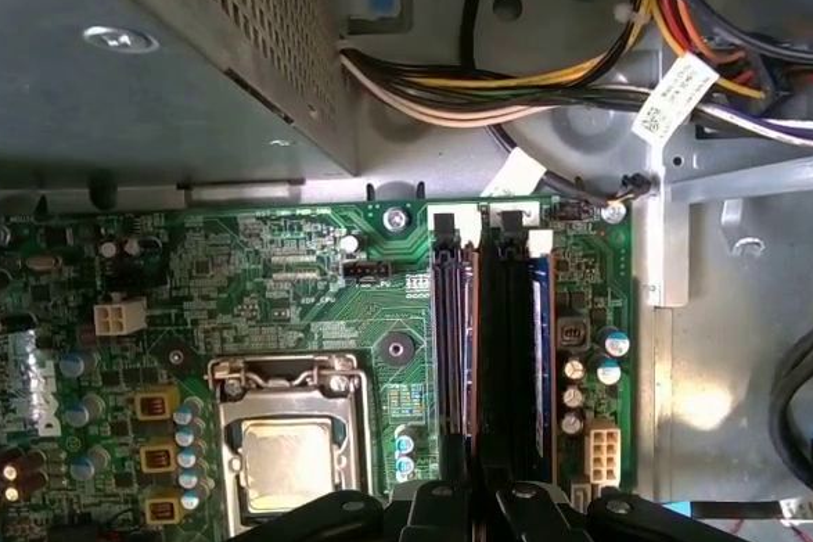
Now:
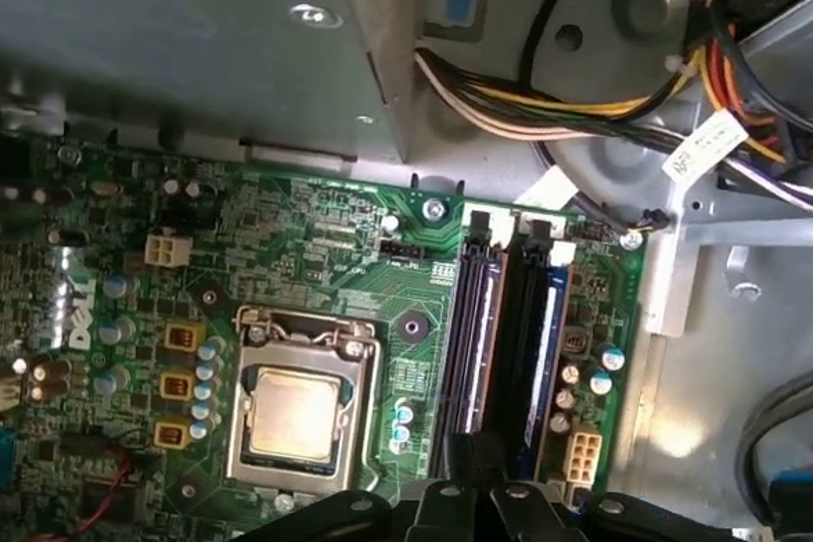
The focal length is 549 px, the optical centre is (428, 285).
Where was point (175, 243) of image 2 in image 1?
[124, 308]
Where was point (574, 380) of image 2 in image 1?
[579, 375]
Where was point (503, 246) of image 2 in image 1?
[475, 245]
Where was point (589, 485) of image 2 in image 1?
[616, 483]
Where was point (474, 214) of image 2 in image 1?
[437, 217]
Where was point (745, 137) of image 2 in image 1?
[716, 79]
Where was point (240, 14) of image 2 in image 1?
[39, 54]
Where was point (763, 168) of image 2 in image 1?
[742, 108]
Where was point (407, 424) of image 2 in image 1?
[410, 454]
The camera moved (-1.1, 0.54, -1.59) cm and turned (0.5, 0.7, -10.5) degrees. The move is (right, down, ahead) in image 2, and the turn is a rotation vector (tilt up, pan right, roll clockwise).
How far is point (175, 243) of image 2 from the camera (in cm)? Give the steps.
In image 1: (124, 308)
Lens distortion: small
With the camera's turn undone = (124, 308) rotated by (-0.5, -0.7, 10.5) degrees = (116, 256)
Parallax in x = 116 - 175 = -59 px
Pixels from centre = 116 - 428 = -312 px
Depth = (focal length × move right - pixels from centre × move ahead) / parallax = (549 × (-1.1) - (-312) × (-1.59)) / (-59) = (-603.9 - 496.08) / (-59) = -1099.98 / (-59) = 18.6 cm
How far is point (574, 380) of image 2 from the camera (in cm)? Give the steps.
In image 1: (579, 375)
Lens distortion: small
With the camera's turn undone = (579, 375) rotated by (-0.5, -0.7, 10.5) degrees = (553, 405)
Parallax in y = 405 - 380 = 25 px
Pixels from centre = 405 - 285 = 120 px
Depth = (focal length × move down - pixels from centre × move ahead) / parallax = (549 × 0.54 - 120 × (-1.59)) / 25 = (296.46 - (-190.8)) / 25 = 487.26 / 25 = 19.5 cm
